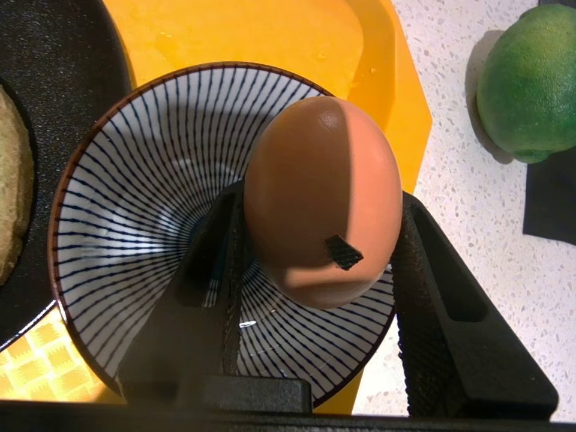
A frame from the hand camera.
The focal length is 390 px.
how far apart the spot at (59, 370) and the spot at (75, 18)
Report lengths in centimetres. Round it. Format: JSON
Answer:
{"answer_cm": 13}
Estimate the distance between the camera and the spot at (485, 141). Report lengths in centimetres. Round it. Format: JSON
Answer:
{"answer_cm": 24}
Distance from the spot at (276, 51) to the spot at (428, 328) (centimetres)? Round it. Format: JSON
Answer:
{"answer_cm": 16}
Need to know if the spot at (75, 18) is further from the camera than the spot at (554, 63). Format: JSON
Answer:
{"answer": false}
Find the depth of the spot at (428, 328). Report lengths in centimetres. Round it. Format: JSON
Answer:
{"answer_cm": 8}
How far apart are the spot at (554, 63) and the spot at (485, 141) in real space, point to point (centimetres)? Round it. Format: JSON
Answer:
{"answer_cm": 6}
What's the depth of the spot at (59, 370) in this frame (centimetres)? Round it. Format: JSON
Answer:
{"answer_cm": 15}
